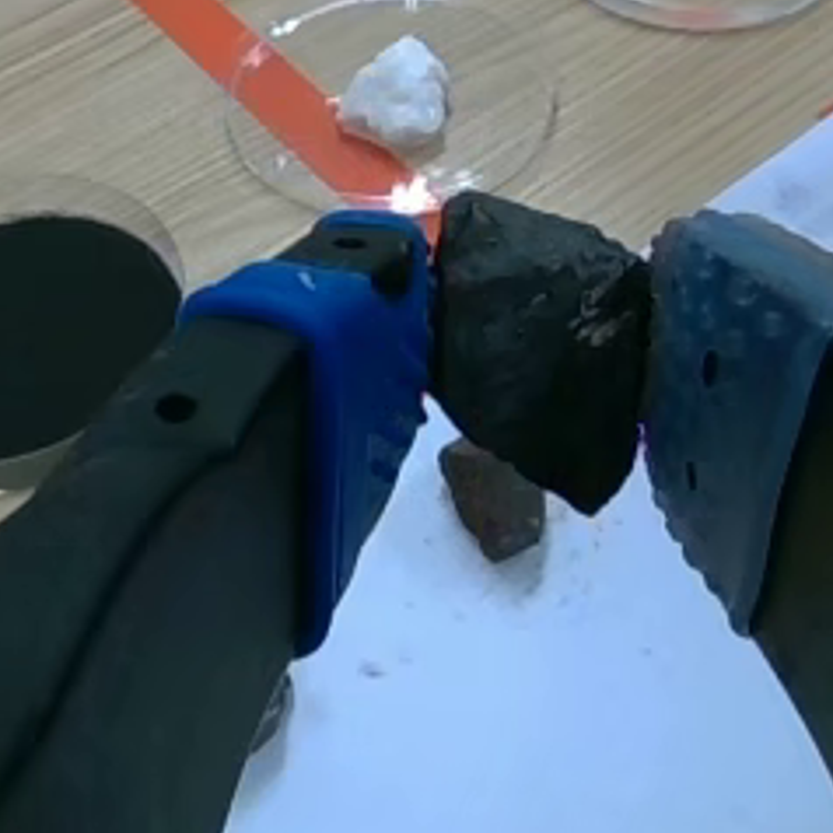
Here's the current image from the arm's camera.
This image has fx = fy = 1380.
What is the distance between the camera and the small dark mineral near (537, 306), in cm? About 13.8 cm.
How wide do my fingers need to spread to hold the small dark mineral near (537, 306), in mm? About 21 mm.
